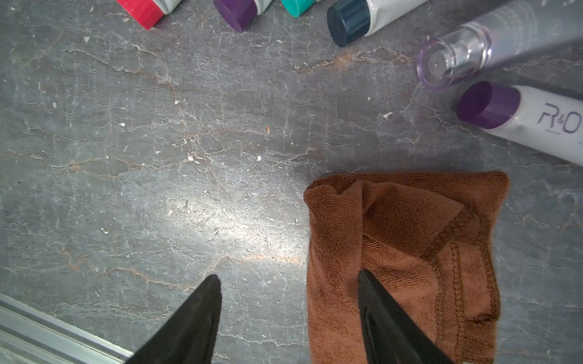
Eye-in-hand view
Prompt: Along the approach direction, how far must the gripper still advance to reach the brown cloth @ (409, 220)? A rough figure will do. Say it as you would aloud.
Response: Forty-eight millimetres.

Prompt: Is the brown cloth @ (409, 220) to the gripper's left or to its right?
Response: Right.

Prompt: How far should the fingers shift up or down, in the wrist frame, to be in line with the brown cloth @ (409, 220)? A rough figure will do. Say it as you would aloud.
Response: Up four millimetres.

